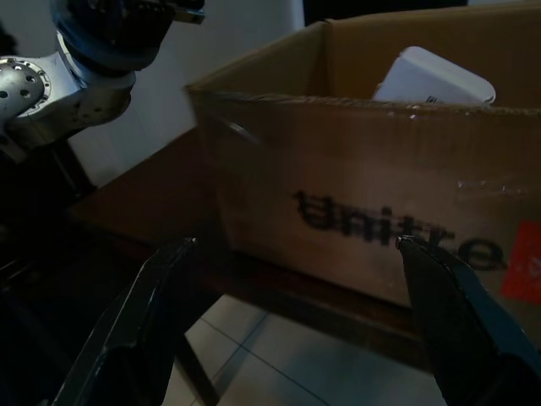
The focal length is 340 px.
From the viewpoint of this shot, is the spot at (196, 117) under 20 inches away?
Answer: Yes.
What's the range from the camera to the spot at (490, 301) (inches)? Leave out the unit.
Answer: 2.9
What distance separates the spot at (152, 240) from the camera (inches)? Leave out the unit.
Answer: 16.2
How far is the spot at (355, 170) from me, looking through this camera (inches)? Leave out the unit.
Answer: 9.1
Can you estimate how far the spot at (355, 170) is from the spot at (490, 301) (inches)? Leave out the unit.
Answer: 6.4
Which has the larger depth value, the spot at (84, 108) or the spot at (381, 147)?
Answer: spot at (84, 108)
What distance is the spot at (75, 26) from the camera at (inches)? Leave out the unit.
Answer: 9.5
